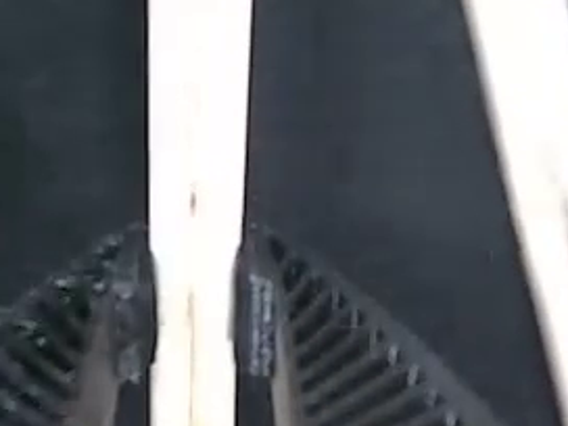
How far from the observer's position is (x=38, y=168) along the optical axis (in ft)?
0.509

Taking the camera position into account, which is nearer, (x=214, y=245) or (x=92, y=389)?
(x=92, y=389)

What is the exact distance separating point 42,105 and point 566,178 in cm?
8.8

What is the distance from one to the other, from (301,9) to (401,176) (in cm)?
3.3

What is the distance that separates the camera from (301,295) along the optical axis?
0.399ft

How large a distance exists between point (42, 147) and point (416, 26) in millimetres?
64

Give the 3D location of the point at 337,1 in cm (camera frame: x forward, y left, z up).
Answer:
(15.0, -0.9, 3.4)

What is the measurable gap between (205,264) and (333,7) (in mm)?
46

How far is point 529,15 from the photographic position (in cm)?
15.3

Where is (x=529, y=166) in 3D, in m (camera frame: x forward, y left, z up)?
(0.161, -0.041, 0.008)

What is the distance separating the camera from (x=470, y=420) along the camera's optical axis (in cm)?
10.0

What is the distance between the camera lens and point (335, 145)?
15.8cm

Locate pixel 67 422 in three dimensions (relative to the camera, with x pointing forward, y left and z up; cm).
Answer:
(9.8, 2.2, -2.1)

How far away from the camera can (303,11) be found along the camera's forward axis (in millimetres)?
150

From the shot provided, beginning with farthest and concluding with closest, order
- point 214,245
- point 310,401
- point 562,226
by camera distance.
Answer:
1. point 562,226
2. point 214,245
3. point 310,401

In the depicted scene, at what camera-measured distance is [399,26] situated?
0.152 m

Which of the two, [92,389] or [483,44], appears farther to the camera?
[483,44]

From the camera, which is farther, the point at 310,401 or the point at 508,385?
the point at 508,385

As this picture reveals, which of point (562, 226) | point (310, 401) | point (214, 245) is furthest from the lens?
point (562, 226)

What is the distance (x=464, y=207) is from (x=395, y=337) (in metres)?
0.055

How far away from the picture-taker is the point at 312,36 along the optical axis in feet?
0.496

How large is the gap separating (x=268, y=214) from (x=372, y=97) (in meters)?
0.026

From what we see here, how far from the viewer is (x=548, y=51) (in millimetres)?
155
